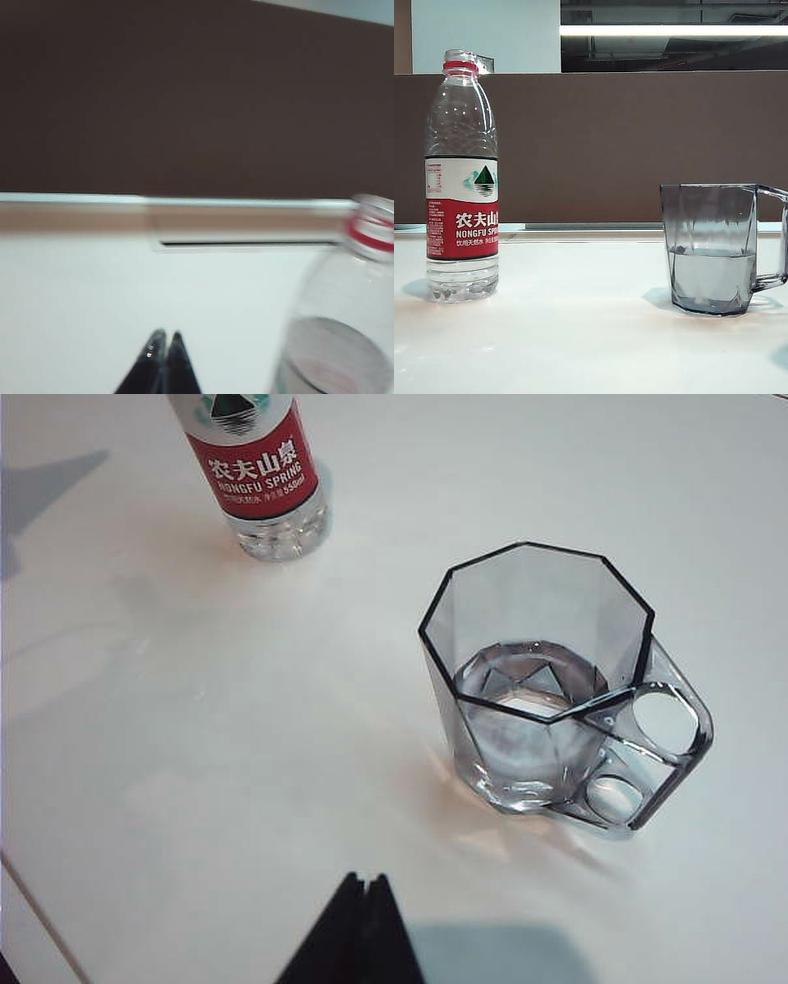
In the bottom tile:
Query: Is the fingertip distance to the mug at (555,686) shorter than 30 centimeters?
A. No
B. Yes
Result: B.
